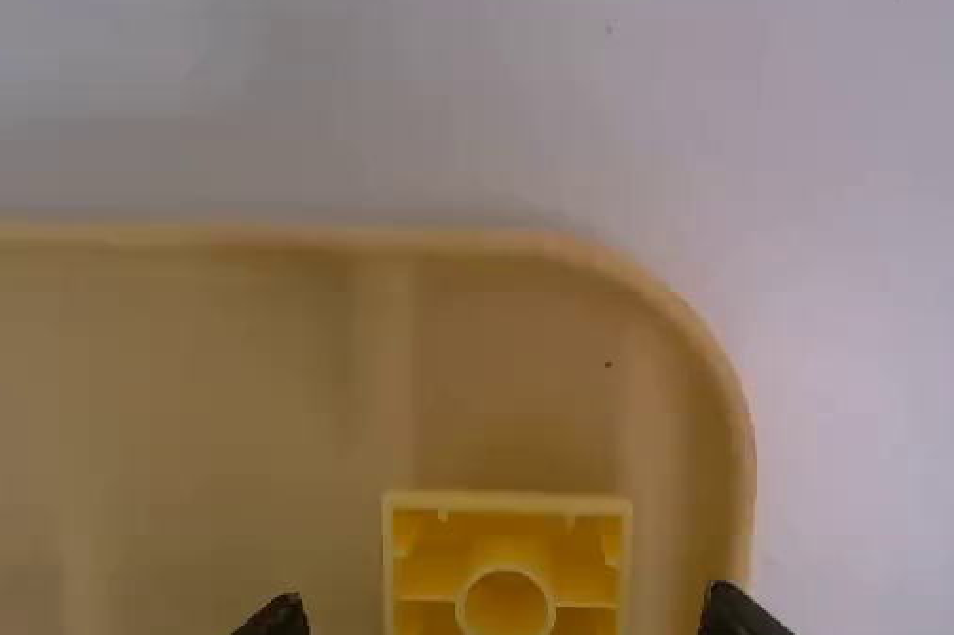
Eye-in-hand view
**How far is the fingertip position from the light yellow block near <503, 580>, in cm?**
Roughly 0.6 cm.

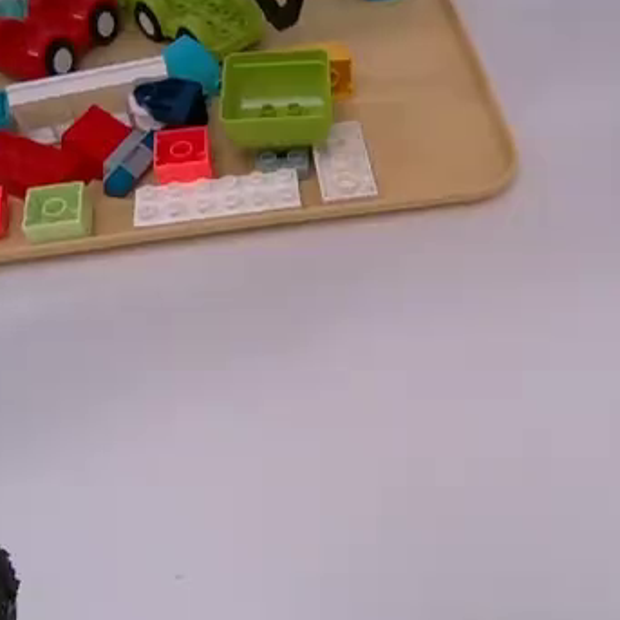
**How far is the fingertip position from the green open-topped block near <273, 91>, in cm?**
Roughly 39.5 cm.

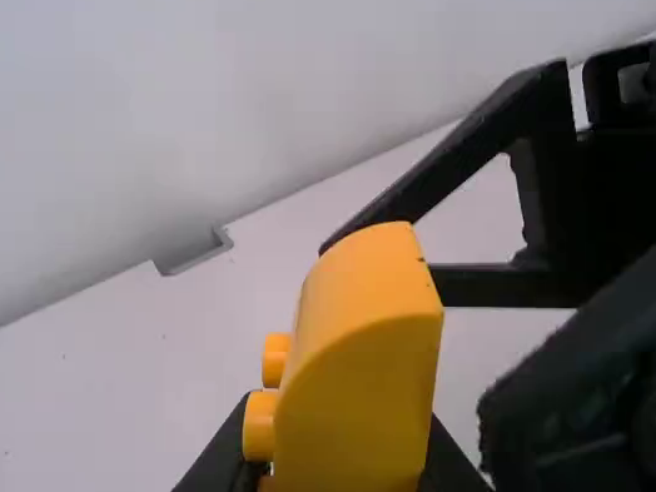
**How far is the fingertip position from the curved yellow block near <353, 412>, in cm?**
Roughly 3.4 cm.

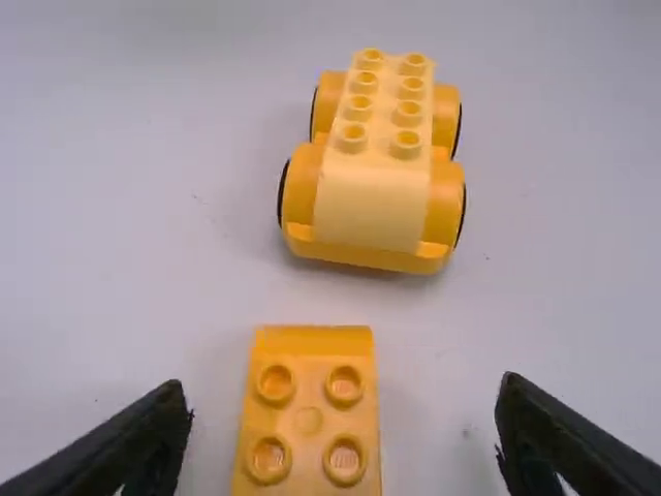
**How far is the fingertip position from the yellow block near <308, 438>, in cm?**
Roughly 1.2 cm.

